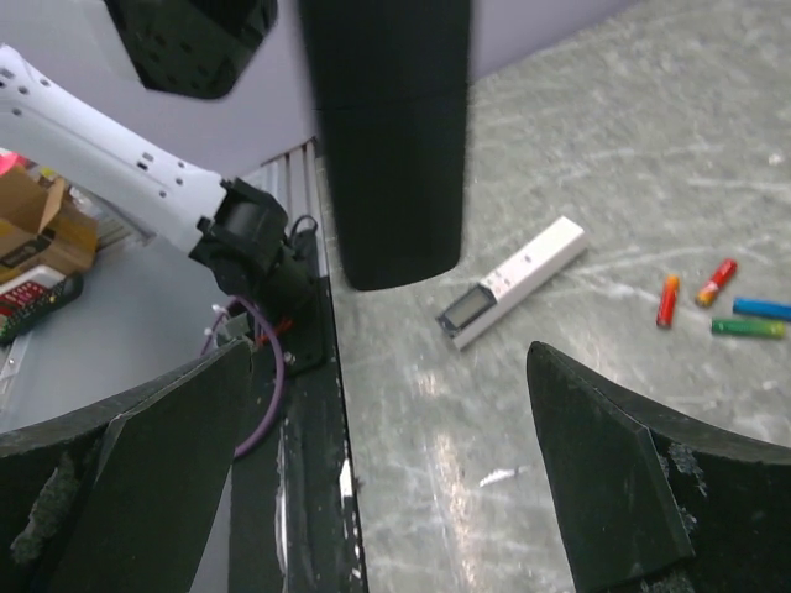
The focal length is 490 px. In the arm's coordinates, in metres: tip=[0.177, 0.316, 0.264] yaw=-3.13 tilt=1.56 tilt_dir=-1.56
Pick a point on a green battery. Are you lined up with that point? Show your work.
Green battery: at (750, 328)
Going straight down, the gripper lands at: (538, 538)
Error right in the picture ≈ 0.172 m
Error up in the picture ≈ 0.121 m
Picture right, in the arm's axes = (cos(yaw), sin(yaw)) = (cos(-3.13), sin(-3.13)) = (-1.000, -0.012)
Picture up, in the arm's axes = (-sin(yaw), cos(yaw)) = (0.012, -1.000)
Move = error right · picture right + error up · picture up = 0.172 · (-1.000, -0.012) + 0.121 · (0.012, -1.000) = (-0.171, -0.123) m
Goal = tip + move = (0.177, 0.316) + (-0.171, -0.123) = (0.006, 0.193) m
Distance to move = √((-0.171)² + (-0.123)²) = 0.211 m
Lined up (within 0.02 m)? 0.211 ≥ 0.02, so no
